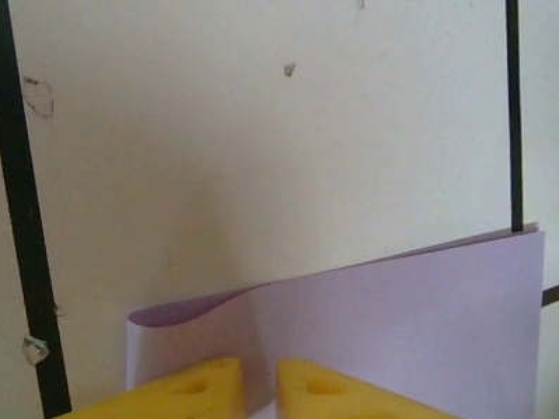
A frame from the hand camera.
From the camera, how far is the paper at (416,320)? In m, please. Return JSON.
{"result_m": 0.114}

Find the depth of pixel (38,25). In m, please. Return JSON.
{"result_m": 0.072}

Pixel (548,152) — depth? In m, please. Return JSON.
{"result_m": 0.128}

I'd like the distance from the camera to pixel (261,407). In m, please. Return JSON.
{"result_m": 0.098}

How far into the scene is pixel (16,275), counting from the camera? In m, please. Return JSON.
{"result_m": 0.075}

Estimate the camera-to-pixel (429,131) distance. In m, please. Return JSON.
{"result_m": 0.109}

